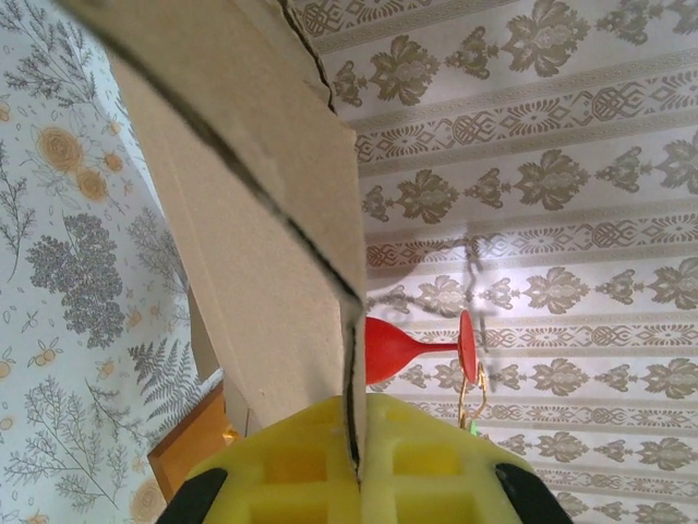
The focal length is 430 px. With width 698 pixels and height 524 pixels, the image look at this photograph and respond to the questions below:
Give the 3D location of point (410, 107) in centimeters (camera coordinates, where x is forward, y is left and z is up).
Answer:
(45.9, -6.3, 16.8)

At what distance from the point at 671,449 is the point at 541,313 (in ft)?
0.927

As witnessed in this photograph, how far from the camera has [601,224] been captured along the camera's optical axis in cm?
46.4

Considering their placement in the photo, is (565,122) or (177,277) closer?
(565,122)

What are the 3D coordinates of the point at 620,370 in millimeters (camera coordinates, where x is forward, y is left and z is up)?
(545, -346, -140)

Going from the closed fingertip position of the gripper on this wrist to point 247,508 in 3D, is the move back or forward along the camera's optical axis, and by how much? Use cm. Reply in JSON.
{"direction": "back", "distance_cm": 3.4}

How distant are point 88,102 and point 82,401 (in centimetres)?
29.1

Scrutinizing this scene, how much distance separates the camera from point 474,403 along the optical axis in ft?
2.105

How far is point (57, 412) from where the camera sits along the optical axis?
36.9 cm

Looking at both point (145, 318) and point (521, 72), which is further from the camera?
point (145, 318)

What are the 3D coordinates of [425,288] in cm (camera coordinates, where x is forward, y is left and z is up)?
(56.8, -9.7, -3.5)

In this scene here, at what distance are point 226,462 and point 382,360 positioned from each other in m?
0.394

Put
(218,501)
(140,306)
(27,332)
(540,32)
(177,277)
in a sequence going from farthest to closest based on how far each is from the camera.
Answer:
(177,277), (140,306), (540,32), (27,332), (218,501)

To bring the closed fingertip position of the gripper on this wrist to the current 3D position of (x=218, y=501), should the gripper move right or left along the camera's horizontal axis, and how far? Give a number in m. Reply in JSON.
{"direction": "left", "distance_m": 0.020}

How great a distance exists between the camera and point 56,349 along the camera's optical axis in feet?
1.221

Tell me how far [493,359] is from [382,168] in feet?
1.016

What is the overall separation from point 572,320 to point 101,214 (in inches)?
21.74

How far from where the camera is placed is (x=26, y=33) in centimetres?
37.1

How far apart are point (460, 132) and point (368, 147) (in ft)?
0.345

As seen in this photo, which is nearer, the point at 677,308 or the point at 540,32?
the point at 540,32

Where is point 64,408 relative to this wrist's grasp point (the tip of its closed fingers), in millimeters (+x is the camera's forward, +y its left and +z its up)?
(281, 259, -96)

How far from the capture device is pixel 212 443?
0.521 meters

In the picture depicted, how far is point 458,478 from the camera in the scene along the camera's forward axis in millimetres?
63

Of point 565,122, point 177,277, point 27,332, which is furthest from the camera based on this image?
point 177,277

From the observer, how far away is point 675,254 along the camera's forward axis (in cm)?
45.7

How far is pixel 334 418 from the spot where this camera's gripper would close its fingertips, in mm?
16

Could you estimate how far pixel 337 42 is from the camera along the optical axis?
44.6cm
